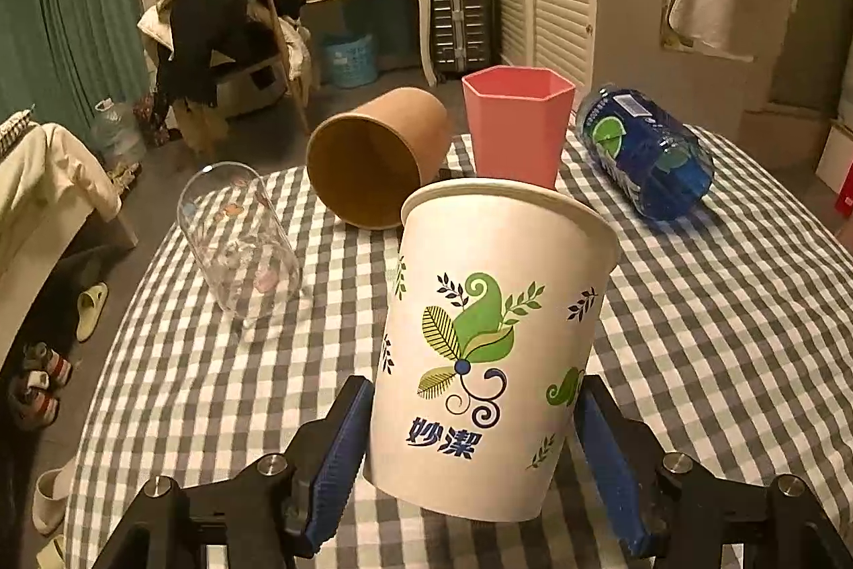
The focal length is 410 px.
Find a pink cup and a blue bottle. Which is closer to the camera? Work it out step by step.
Pink cup: pixel (516, 109), depth: about 21.0 cm
Blue bottle: pixel (650, 154), depth: about 23.8 cm
Compare the depths: 21.0 < 23.8
Closer to the camera: pink cup
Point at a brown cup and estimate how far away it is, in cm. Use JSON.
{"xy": [367, 157], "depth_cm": 30.2}
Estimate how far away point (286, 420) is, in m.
0.177
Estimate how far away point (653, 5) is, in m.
0.845
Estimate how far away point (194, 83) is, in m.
1.084
